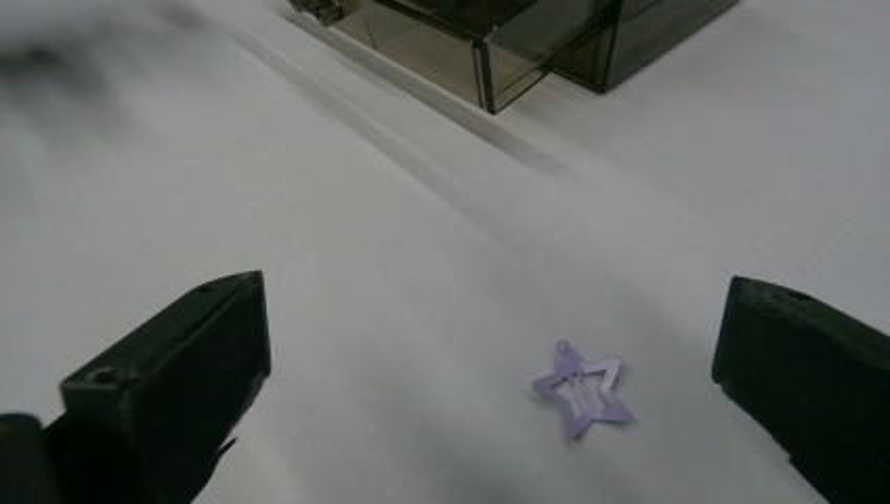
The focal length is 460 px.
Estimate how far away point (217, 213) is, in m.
0.20
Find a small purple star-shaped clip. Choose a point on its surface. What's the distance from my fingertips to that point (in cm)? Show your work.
Where the fingertips would meet: pixel (480, 278), depth ≈ 11.2 cm
Small purple star-shaped clip: pixel (574, 368), depth ≈ 14.3 cm
Ahead = object depth − fingertip depth = 14.3 − 11.2 = 3.1 cm
Right of the fingertips ≈ 3.2 cm
Down from the fingertips ≈ 3.0 cm
Straight-line distance = √(ahead² + right² + down²) = √(3.1² + 3.2² + 3.0²) = 5.4 cm
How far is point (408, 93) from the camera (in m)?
0.24
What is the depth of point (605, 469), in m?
0.12
